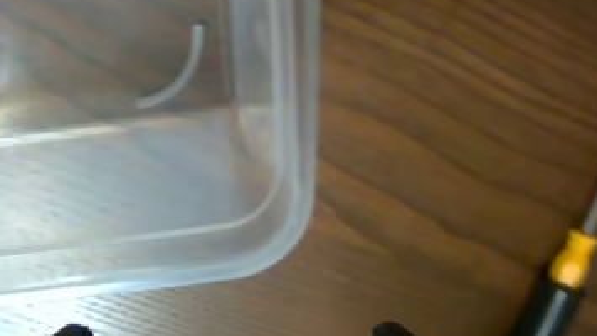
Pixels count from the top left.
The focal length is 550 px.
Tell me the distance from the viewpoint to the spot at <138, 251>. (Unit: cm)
about 22.4 cm
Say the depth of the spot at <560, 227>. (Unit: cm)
about 25.4 cm
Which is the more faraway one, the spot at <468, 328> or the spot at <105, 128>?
the spot at <468, 328>
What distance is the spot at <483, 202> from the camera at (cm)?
about 24.3 cm
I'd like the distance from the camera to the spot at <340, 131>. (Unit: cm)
about 22.1 cm
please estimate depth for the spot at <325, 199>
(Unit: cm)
about 23.0 cm
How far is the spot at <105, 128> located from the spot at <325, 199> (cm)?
about 9.4 cm
